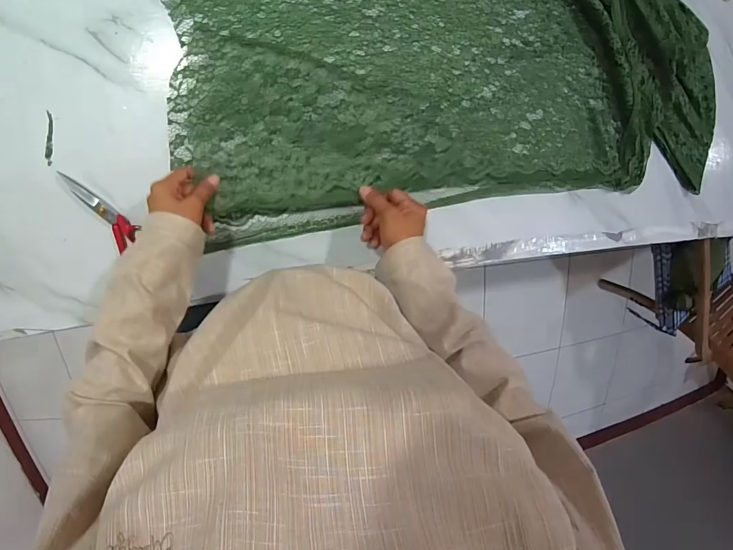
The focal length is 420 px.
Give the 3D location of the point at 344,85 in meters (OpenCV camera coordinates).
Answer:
(-0.017, -0.238, 0.497)

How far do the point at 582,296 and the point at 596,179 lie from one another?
1.141 metres

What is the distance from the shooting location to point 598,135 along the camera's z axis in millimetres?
596

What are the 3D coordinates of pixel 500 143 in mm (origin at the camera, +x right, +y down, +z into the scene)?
(197, -186, 563)

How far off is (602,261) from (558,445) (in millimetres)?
1463

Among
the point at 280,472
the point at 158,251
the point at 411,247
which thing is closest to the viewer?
the point at 280,472

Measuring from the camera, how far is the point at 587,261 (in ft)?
5.057

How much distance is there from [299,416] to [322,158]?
36.8 centimetres

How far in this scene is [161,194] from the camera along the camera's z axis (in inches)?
16.14

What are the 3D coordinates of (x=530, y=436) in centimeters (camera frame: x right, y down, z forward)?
(15.5, 13.7, 34.2)

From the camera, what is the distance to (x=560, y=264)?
4.735 feet

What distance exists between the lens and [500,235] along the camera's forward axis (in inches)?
23.93

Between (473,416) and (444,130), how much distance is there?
41.3 centimetres

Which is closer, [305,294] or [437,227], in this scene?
[305,294]

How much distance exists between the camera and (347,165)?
1.704 ft

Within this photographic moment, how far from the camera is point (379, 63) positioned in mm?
499

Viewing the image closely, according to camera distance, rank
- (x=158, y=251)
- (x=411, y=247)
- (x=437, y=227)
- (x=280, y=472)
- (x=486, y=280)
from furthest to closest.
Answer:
(x=486, y=280), (x=437, y=227), (x=411, y=247), (x=158, y=251), (x=280, y=472)

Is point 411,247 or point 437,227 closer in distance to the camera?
point 411,247

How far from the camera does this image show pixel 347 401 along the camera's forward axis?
22.8 centimetres

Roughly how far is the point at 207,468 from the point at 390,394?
0.109 metres

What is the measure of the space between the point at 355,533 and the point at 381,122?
0.470 metres

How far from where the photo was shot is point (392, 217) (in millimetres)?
469

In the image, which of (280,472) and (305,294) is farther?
(305,294)
